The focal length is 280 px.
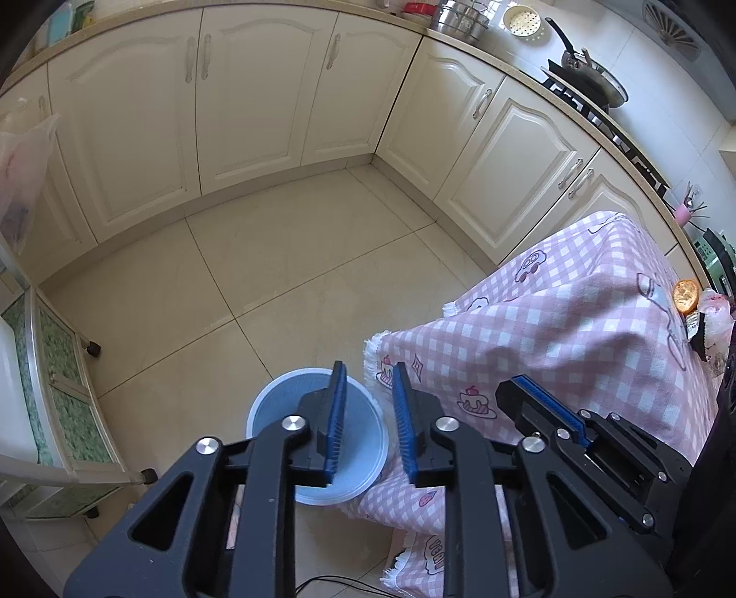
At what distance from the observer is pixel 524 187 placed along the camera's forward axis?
2.845 feet

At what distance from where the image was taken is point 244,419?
0.63 m

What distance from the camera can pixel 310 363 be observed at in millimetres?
770

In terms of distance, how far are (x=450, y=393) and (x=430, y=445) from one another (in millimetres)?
253

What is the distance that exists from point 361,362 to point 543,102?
105.2cm

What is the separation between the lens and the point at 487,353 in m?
0.24

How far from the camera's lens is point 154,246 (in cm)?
77.8

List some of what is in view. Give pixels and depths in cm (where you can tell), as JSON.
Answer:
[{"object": "round light-blue trash bin", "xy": [363, 439], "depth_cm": 53.8}, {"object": "wheeled cart", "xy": [60, 396]}, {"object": "pan", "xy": [594, 78]}, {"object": "hanging pink checked tablecloth", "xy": [552, 331], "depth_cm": 19.4}]

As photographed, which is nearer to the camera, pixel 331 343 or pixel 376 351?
pixel 376 351

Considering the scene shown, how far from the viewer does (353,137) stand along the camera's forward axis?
1127 mm

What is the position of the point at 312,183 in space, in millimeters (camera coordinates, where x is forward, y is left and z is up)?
(1164, 244, 511)

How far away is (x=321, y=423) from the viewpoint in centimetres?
8.0

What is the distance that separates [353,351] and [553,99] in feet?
3.48

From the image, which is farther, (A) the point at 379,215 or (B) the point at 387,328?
(A) the point at 379,215

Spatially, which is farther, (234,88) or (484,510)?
(234,88)

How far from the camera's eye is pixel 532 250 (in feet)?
1.21

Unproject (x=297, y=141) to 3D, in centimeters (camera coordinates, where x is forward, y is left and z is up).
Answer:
(95.8, 27.4, 60.9)

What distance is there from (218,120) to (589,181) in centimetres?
119.7
